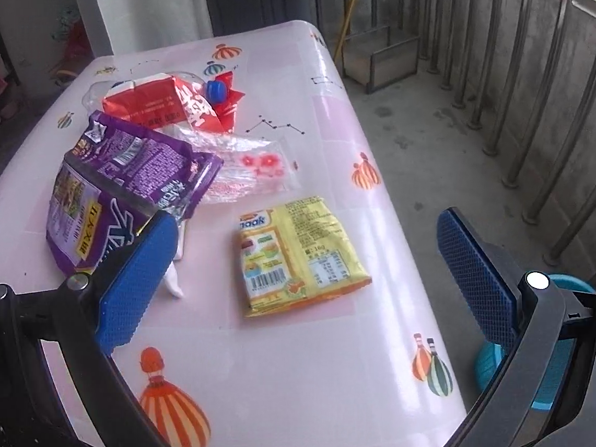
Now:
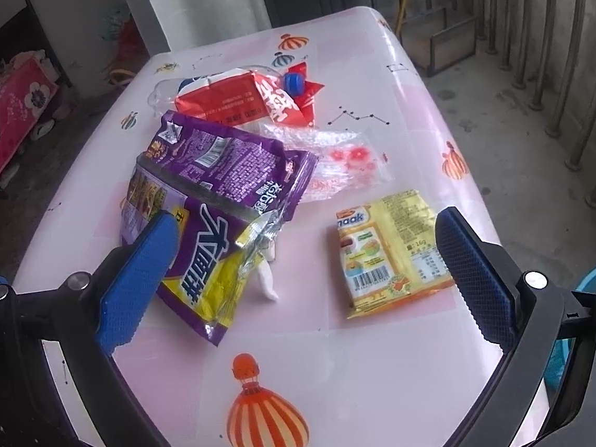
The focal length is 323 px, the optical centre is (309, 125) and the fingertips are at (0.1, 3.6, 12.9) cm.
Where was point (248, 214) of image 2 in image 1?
[151, 209]
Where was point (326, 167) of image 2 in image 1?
[235, 171]
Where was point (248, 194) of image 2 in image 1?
[154, 191]
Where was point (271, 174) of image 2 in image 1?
[177, 173]
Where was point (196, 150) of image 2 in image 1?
[116, 149]
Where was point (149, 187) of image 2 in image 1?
[71, 182]
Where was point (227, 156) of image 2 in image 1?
[140, 155]
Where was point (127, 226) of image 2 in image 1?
[50, 219]
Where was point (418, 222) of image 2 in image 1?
[318, 228]
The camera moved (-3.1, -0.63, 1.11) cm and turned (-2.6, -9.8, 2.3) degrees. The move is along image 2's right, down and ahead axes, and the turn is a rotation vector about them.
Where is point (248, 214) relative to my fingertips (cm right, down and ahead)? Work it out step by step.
Same point in image 1: (151, 209)
Lens distortion: too large to triangulate
Depth ≈ 20.8 cm
Right of the camera ≈ -4.0 cm
Down from the camera ≈ 5.9 cm
Offset = (right, down, depth) − fingertips = (-4.0, 5.9, 20.8) − (0.1, 3.6, 12.9) = (-4.1, 2.3, 7.9) cm
Between the fingers? no
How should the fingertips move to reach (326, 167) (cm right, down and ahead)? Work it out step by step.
Same point in image 1: (235, 171)
Lens distortion: small
Corrected for the turn = (235, 171) rotated by (2.6, 9.8, -2.3) degrees = (293, 157)
Parallax in x = 293 − 326 = -33 px
Pixels from centre = 293 − 309 = -16 px
Depth = (focal length × move right − pixels from centre × move ahead) ÷ parallax = (323 × (-3.1) − (-16) × 1.11) ÷ (-33) = (-1001.3 − (-17.76)) ÷ (-33) = -983.54 ÷ (-33) = 29.8 cm
Right of the camera = (x − centre x) × depth ÷ focal length = (326 − 309) × 29.8 ÷ 323 = 1.6 cm
Down from the camera = (y − centre y) × depth ÷ focal length = (167 − 125) × 29.8 ÷ 323 = 3.9 cm
Offset = (right, down, depth) − fingertips = (1.6, 3.9, 29.8) − (0.1, 3.6, 12.9) = (1.5, 0.3, 16.9) cm
Between the fingers? no
